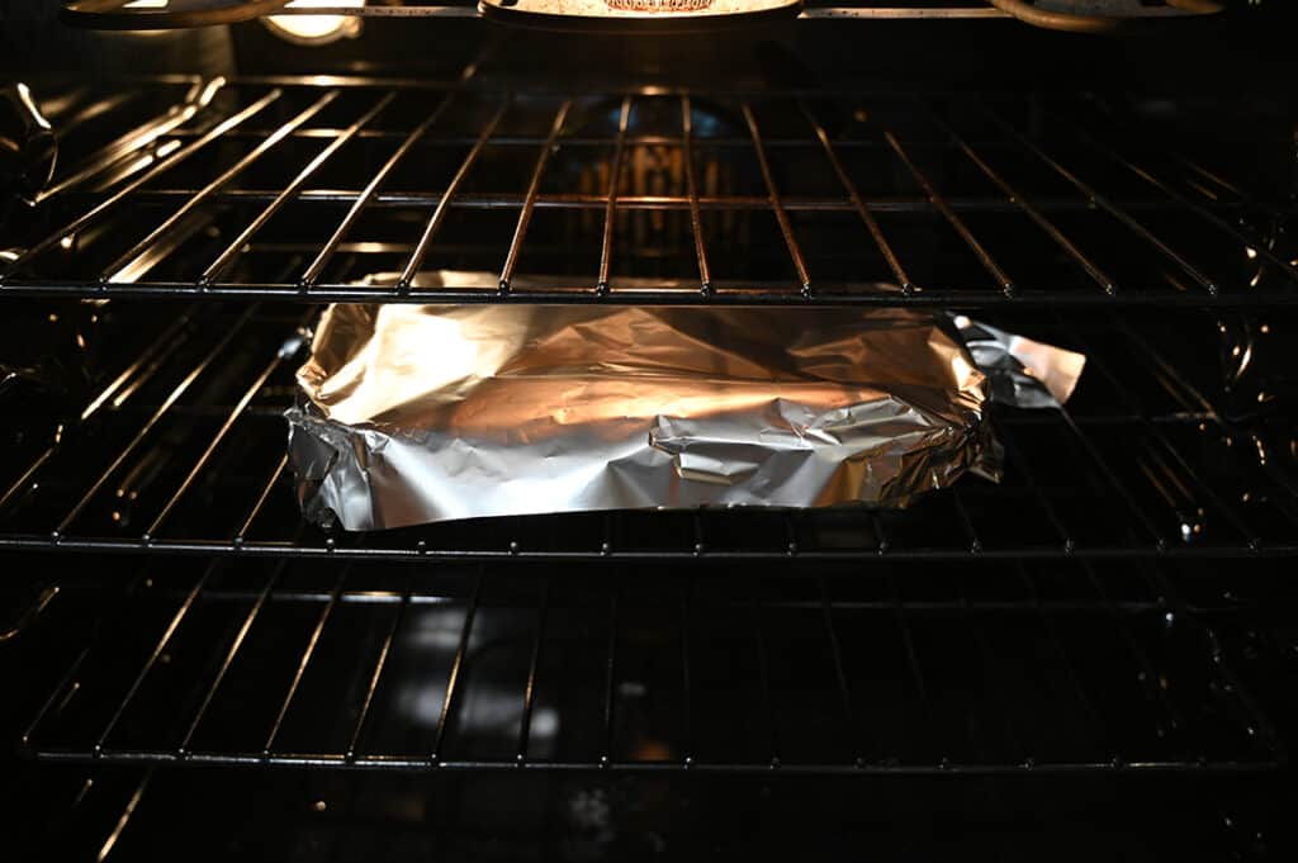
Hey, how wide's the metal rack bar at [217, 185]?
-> 0.6 centimeters
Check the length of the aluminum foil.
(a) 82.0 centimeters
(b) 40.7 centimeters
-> (b) 40.7 centimeters
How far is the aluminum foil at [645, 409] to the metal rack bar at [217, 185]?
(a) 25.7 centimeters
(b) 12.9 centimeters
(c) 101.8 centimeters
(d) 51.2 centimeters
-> (a) 25.7 centimeters
